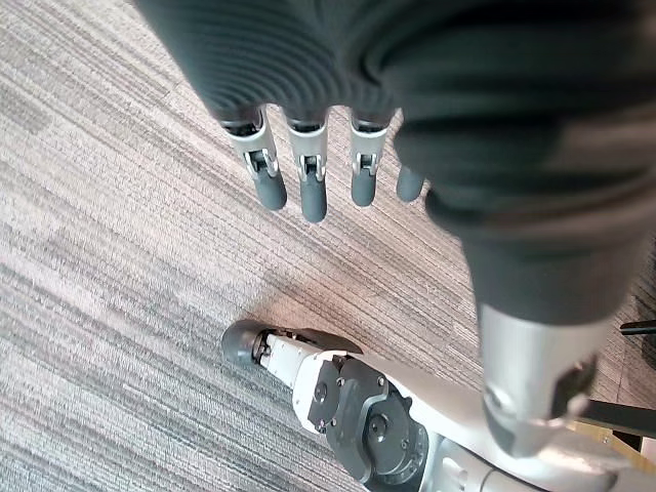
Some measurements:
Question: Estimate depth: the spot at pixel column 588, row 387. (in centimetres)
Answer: 6.2

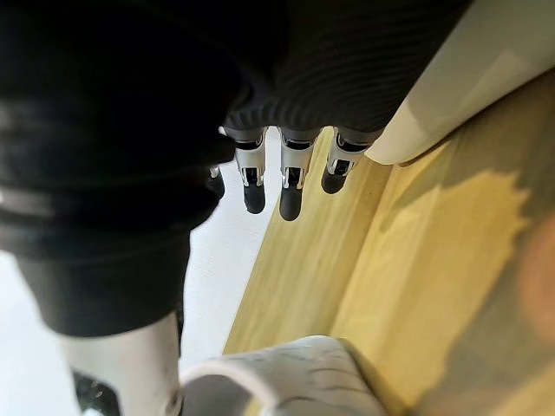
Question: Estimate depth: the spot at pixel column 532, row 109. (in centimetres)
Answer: 6.7

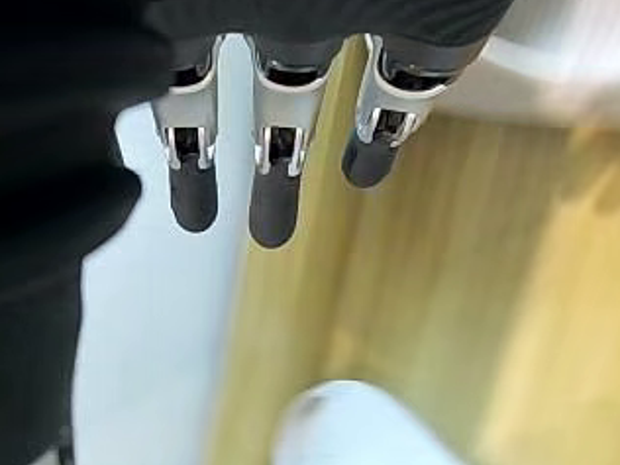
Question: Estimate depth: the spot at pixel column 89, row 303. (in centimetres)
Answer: 35.0

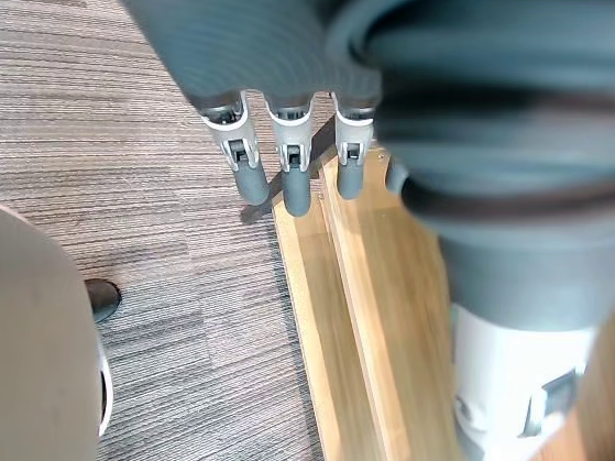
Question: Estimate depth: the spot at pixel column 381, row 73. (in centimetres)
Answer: 6.2

